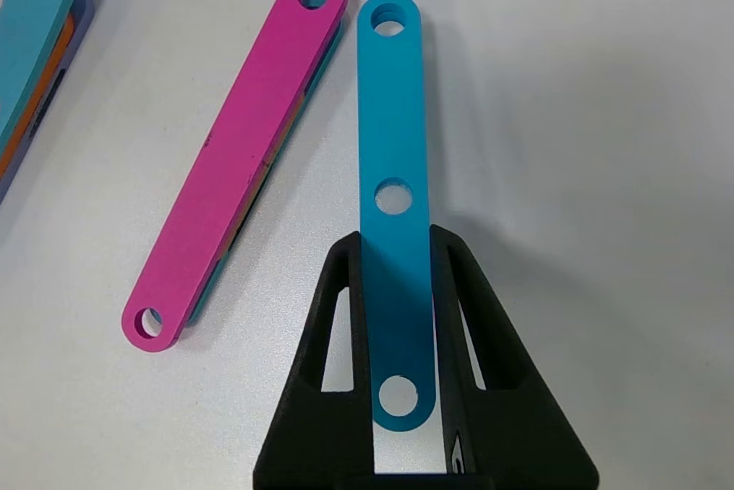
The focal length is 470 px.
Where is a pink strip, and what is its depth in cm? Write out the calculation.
Position in the image: (299, 30)
Edge pixels: (199, 152), (259, 182)
Span in pixels = sqrt((259 - 199)^2 + (182 - 152)^2) = 67 px
Actual span ≈ 2.1 cm
Distance from the camera = focal length * actual span / span in pixels = 470 * 2.1 / 67 = 14.7 cm
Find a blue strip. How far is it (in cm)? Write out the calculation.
Position in the image: (392, 96)
Edge pixels: (360, 216), (428, 214)
Span in pixels = sqrt((428 - 360)^2 + (216 - 214)^2) = 68 px
Actual span ≈ 1.7 cm
Distance from the camera = focal length * actual span / span in pixels = 470 * 1.7 / 68 = 11.8 cm
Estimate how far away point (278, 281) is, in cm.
15.2
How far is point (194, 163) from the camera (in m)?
0.14
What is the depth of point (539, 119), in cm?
14.0
